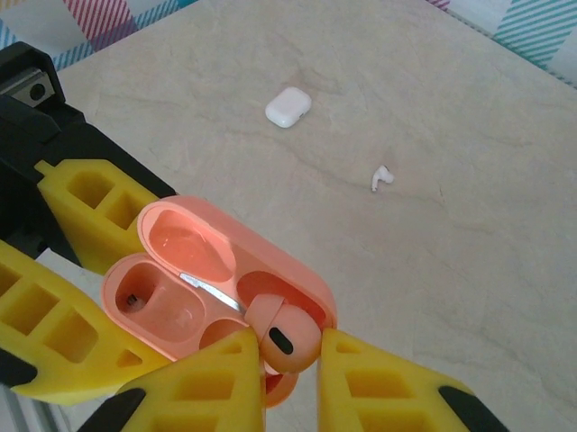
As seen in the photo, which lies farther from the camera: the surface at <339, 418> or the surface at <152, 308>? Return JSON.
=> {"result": "surface at <152, 308>"}
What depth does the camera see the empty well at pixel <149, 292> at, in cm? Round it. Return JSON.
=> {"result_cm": 10}
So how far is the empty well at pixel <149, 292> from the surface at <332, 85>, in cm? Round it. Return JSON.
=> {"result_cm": 46}
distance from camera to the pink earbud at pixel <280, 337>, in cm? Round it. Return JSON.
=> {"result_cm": 8}
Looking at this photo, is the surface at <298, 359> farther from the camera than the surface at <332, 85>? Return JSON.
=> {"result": false}
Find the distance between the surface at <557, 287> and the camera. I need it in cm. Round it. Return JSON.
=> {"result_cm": 35}
